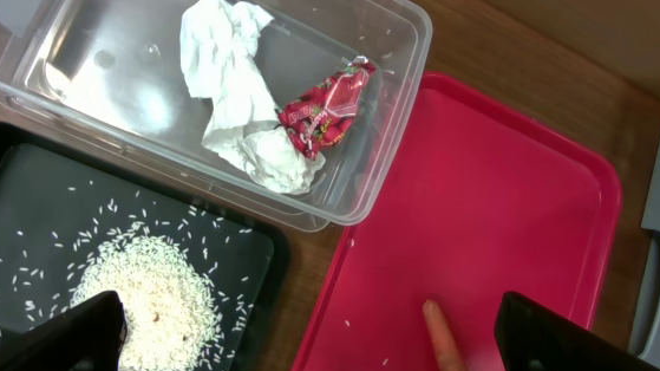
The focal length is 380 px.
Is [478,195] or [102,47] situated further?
[478,195]

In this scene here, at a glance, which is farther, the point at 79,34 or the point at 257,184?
the point at 79,34

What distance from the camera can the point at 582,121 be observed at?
1.538 feet

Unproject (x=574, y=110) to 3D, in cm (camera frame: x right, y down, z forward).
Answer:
(29.3, -9.0, 46.7)

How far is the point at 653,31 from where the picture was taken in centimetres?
41.0

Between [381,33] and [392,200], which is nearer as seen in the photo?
[381,33]

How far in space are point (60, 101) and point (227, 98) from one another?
0.494 ft

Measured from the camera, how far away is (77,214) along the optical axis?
321 mm

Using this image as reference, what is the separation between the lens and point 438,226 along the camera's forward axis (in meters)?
0.41

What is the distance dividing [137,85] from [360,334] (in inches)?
12.47

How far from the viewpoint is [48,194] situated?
0.32 meters

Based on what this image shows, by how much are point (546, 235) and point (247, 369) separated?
350 millimetres

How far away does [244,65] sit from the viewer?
0.33 m

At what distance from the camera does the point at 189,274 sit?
34.0cm

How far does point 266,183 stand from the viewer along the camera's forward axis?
300 millimetres

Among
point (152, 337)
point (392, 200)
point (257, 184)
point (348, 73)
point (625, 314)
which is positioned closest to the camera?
point (257, 184)

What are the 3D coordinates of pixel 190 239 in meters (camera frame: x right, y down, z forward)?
(-0.127, 0.049, 0.343)

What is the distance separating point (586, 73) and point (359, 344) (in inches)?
16.52

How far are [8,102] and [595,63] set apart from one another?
0.63 meters

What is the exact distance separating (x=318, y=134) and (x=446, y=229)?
0.574 feet

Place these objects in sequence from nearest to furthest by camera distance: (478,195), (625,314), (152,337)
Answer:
1. (152,337)
2. (478,195)
3. (625,314)

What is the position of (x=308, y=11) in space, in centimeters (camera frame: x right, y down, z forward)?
(-2.1, -16.9, 36.6)

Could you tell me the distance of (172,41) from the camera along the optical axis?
13.77 inches
